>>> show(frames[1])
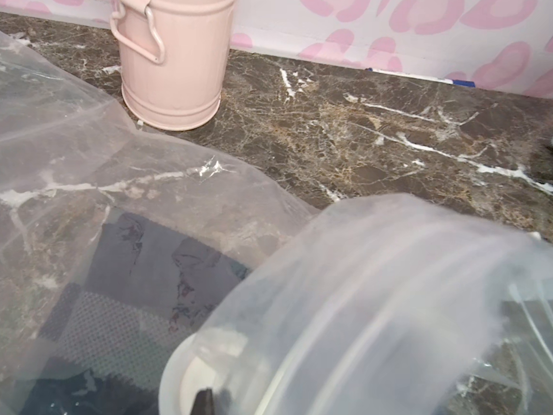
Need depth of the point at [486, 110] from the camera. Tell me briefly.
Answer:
Around 43.5 centimetres.
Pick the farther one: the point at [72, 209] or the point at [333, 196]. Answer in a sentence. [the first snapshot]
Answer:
The point at [333, 196], it's more distant.
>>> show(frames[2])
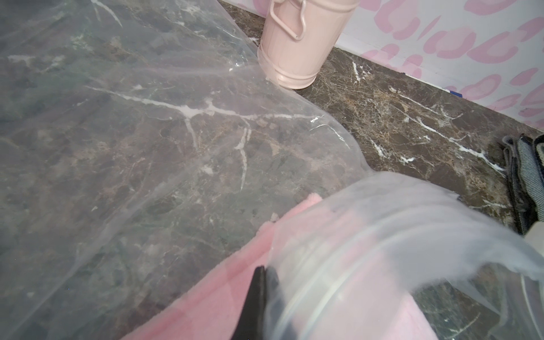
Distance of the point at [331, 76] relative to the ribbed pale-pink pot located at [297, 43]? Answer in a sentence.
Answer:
The distance is about 11.0 centimetres.
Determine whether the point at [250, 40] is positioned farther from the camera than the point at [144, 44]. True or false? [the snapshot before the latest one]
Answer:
true
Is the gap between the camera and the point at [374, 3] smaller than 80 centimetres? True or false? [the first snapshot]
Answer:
true
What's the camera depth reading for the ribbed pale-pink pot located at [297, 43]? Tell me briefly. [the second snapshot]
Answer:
20.7 centimetres.
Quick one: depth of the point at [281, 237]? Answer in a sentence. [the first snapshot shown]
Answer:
Its depth is about 25.6 centimetres.
